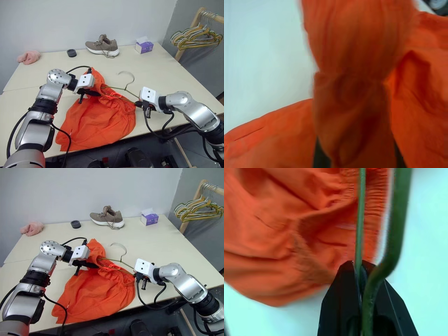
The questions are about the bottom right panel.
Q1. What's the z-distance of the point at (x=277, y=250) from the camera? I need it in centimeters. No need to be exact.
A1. roughly 12 centimeters

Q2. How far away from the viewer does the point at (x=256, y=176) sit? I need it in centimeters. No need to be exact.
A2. roughly 13 centimeters

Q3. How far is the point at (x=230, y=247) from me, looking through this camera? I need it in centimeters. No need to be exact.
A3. roughly 12 centimeters

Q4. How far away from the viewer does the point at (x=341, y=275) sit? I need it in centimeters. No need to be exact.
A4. roughly 8 centimeters

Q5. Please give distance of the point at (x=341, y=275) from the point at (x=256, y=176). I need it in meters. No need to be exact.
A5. roughly 0.11 meters

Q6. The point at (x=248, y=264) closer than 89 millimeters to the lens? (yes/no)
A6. no

